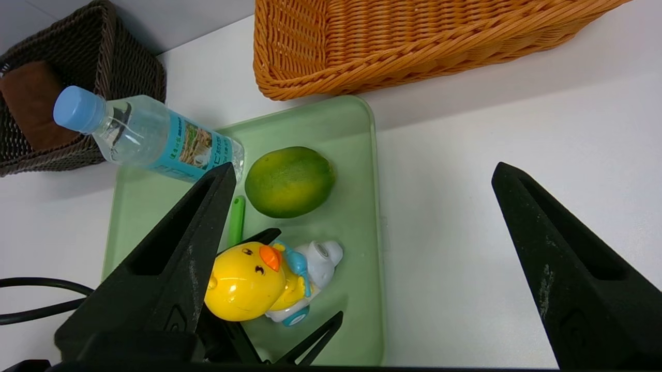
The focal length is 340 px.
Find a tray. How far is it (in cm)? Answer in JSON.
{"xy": [329, 125], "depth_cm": 36.2}
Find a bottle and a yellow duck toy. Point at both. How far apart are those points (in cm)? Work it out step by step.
Bottle: pixel (148, 138), depth ≈ 28.4 cm
Yellow duck toy: pixel (256, 287), depth ≈ 22.7 cm
Difference across the image ≈ 15.1 cm
Depth difference = 28.4 - 22.7 = 5.7 cm
Distance = √(difference across the image² + depth difference²) = √(15.1² + 5.7²) = 16.1 cm
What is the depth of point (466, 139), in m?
0.303
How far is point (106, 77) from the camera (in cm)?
37.9
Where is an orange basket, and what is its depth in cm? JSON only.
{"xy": [341, 47], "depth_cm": 36.1}
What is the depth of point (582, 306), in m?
0.074
